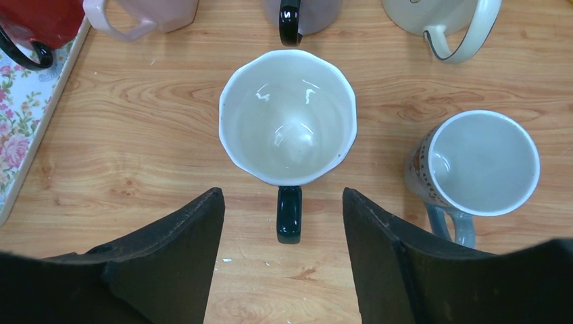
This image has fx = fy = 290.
Pixel x=394, y=19 and pixel x=478, y=179: which of them is farther from the lens?
Answer:
Pixel x=394, y=19
Can you tell if pixel x=322, y=33 is closer to the camera than pixel x=454, y=20? True or false?
Answer:
False
Could you estimate how far pixel x=449, y=149 is from the camera? No need to be exact.
Answer:
25 cm
Check whether the distance from the camera to pixel x=225, y=298 is below 20 cm. True or false?
Answer:
False
depth from camera for pixel x=523, y=43
No need to be exact.
Answer:
28 cm
